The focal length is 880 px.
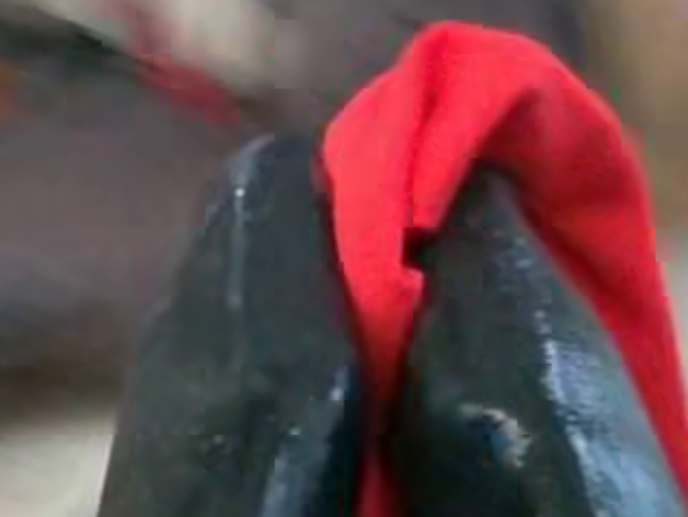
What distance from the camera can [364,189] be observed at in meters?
0.069

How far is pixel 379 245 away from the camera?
64 millimetres

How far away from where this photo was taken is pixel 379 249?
6.4 centimetres

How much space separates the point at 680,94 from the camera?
899mm

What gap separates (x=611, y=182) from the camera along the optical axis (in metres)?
0.086

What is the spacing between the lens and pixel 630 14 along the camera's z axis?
771 millimetres

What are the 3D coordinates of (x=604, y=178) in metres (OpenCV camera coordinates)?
(0.025, -0.008, 0.086)

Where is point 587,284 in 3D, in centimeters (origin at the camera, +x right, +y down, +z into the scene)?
(2.4, 0.2, 9.0)

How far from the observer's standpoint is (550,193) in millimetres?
84

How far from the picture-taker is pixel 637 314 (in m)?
0.091

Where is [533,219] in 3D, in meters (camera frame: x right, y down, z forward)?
(0.018, -0.004, 0.085)

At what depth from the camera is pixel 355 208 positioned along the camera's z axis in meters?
0.068
